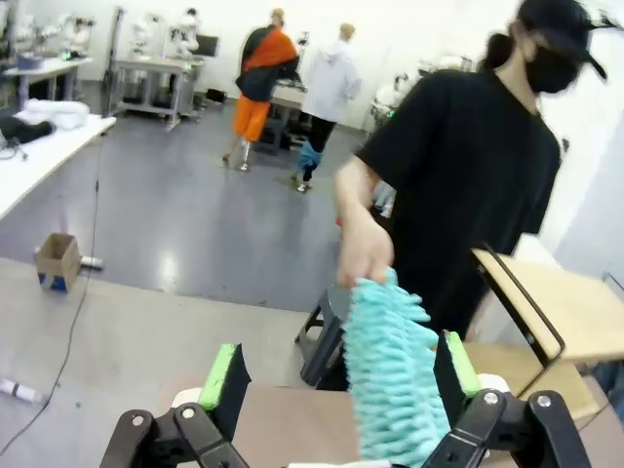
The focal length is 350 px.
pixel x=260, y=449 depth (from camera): 1.6 ft.
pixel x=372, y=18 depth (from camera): 16.1 ft.
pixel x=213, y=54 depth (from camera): 14.8 ft.
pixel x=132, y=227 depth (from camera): 7.5 ft.
